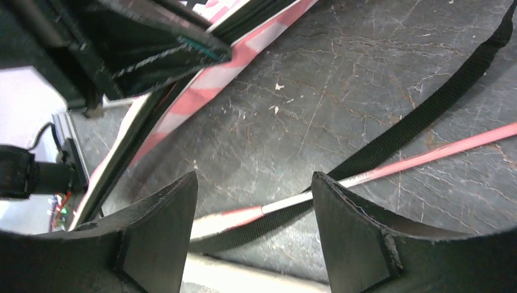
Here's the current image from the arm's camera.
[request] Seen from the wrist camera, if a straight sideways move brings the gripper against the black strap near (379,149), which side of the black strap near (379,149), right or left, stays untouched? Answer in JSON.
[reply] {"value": "right"}
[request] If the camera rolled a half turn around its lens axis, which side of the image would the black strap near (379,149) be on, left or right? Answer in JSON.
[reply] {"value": "left"}
